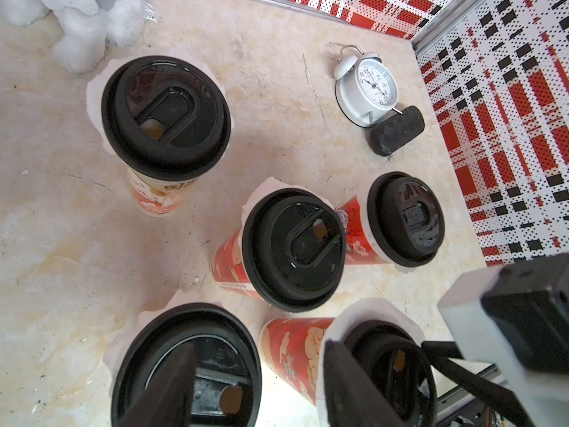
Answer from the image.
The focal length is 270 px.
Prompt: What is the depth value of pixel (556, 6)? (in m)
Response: 0.562 m.

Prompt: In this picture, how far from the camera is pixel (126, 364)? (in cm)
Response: 14.3 cm.

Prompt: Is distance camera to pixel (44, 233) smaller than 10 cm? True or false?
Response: False.

